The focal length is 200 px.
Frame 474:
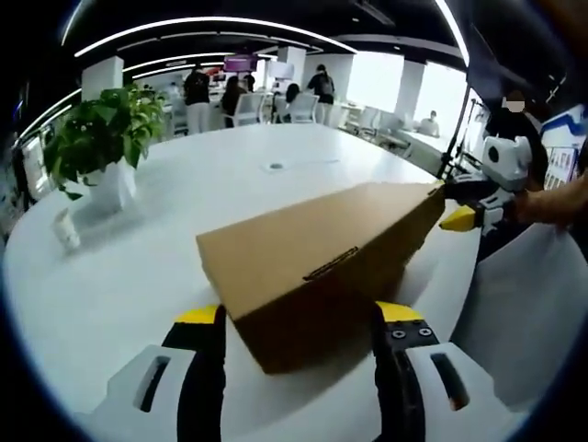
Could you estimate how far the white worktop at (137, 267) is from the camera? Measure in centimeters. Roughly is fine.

24 cm

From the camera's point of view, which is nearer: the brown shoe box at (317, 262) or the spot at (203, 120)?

The brown shoe box at (317, 262)

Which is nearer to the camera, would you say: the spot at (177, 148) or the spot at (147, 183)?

The spot at (147, 183)

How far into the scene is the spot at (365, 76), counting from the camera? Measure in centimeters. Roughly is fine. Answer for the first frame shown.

412 cm

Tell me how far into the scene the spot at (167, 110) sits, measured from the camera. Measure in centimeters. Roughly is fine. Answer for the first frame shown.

202 cm

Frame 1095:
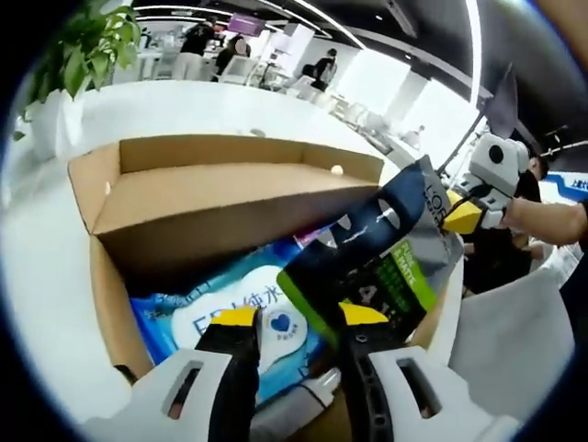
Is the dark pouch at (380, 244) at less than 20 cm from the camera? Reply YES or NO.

YES

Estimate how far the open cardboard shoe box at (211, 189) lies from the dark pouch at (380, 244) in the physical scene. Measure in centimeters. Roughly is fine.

13 cm

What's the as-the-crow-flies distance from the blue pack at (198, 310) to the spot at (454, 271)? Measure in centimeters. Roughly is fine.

57 cm

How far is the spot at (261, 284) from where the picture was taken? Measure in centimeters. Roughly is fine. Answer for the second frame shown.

15 cm

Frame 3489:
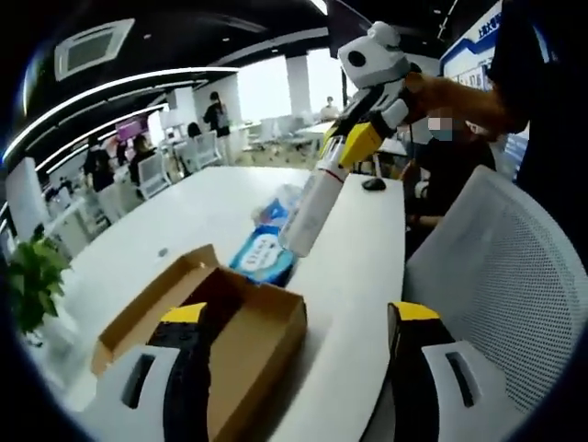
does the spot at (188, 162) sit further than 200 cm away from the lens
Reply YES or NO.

YES

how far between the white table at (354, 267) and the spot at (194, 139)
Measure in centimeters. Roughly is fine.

313 cm

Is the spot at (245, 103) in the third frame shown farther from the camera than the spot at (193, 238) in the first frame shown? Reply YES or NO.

YES

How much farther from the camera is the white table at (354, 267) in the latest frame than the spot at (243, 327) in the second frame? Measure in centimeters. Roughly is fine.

31 cm

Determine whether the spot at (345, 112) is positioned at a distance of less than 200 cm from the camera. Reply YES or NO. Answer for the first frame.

NO

